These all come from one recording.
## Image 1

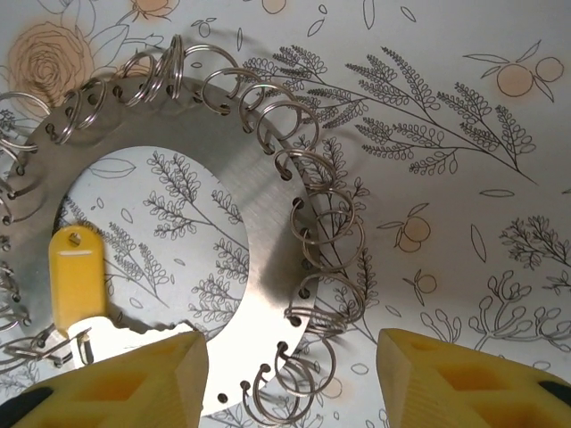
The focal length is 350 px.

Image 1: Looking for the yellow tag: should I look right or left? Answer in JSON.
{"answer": "left"}
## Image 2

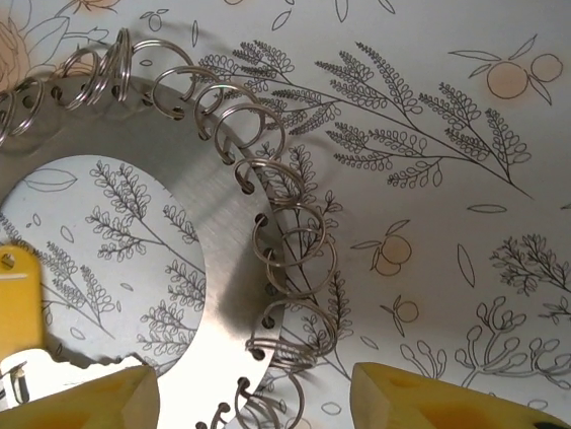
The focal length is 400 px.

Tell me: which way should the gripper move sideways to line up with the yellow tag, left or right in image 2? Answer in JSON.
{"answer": "left"}
